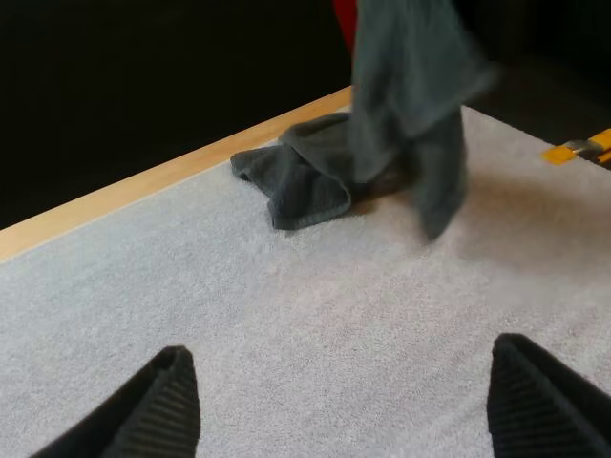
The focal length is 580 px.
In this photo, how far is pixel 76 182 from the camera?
0.810 metres

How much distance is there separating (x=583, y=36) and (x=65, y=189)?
77.8 cm

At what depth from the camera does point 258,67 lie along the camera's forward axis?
919mm

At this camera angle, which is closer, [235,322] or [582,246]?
[235,322]

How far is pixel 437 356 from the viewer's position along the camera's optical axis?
49.0 centimetres

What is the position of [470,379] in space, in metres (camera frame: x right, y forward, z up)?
(0.123, 0.472, -0.113)

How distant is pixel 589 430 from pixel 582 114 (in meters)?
0.794

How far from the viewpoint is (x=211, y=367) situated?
1.611 ft

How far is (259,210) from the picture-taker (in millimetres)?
649

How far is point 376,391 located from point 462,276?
0.157 m

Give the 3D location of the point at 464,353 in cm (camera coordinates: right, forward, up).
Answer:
(12.3, 49.1, -9.6)

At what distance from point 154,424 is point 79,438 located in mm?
13

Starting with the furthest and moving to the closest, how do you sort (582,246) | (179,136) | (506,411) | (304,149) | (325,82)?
1. (325,82)
2. (179,136)
3. (304,149)
4. (582,246)
5. (506,411)

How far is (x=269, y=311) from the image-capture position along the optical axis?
53.5 cm

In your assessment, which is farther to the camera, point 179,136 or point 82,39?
point 179,136

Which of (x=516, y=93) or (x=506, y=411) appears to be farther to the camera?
(x=516, y=93)

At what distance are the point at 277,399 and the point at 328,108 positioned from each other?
18.38 inches

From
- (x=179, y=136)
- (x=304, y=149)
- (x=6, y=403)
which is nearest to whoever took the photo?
(x=6, y=403)

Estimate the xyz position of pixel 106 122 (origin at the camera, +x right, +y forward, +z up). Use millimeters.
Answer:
(-303, 838, 168)

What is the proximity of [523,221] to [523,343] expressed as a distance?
0.555m

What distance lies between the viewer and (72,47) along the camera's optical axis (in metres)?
0.770

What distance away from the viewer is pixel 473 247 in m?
0.589

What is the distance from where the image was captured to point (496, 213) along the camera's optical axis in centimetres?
62.9
